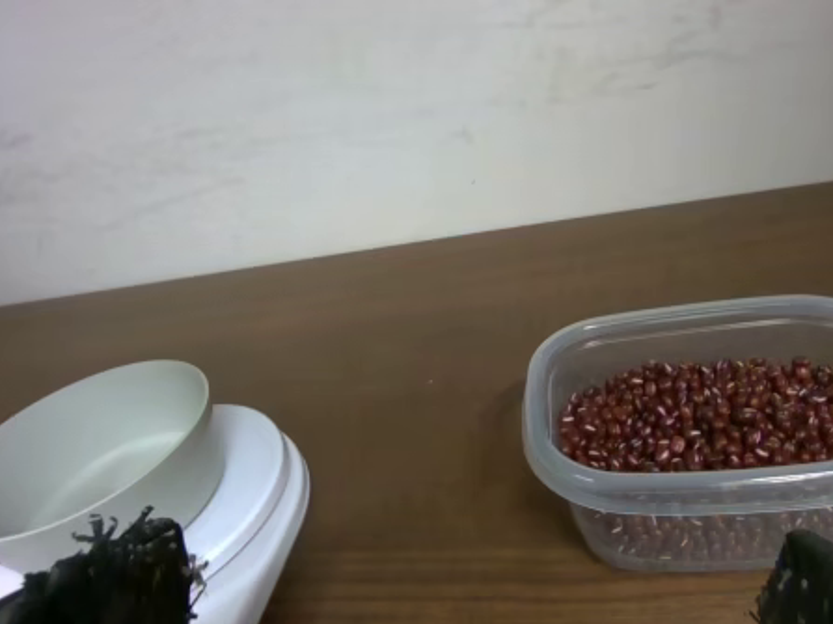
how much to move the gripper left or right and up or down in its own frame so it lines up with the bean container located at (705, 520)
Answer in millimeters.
79 millimetres to the right and 82 millimetres down

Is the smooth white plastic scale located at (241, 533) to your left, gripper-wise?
Yes

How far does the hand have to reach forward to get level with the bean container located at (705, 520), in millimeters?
101 millimetres

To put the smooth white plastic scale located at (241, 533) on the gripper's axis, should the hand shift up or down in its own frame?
Down

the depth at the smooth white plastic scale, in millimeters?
277 millimetres

